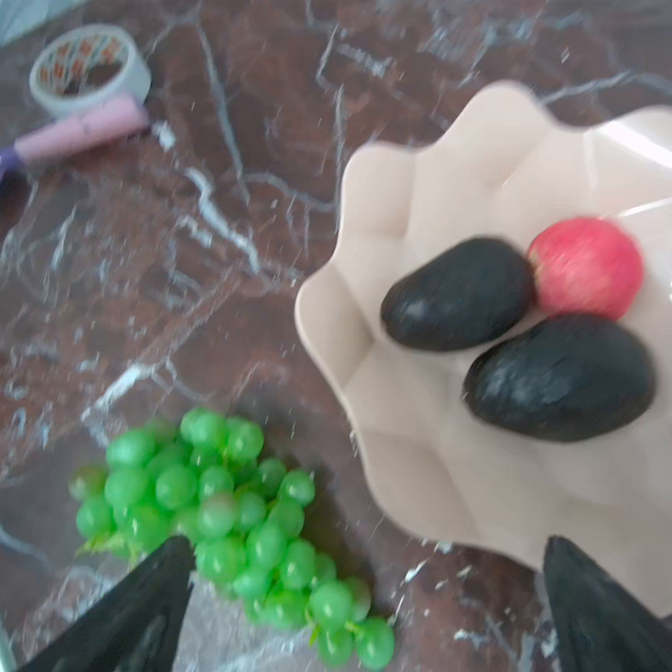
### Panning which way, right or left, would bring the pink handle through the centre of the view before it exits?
left

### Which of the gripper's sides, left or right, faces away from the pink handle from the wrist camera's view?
right

